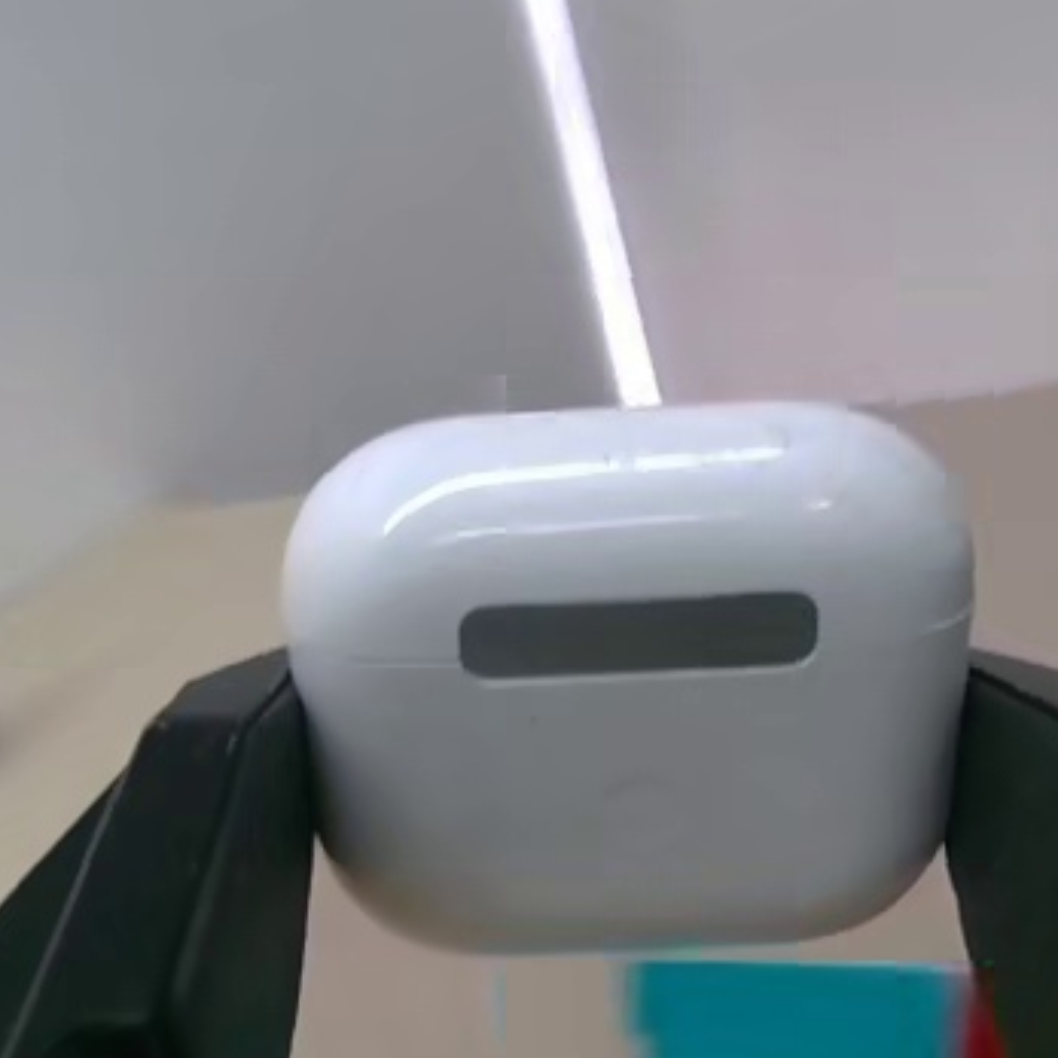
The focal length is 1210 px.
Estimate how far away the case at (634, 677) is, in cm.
8.7
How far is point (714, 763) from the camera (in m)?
0.086
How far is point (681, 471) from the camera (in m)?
0.081
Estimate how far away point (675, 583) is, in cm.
8.2
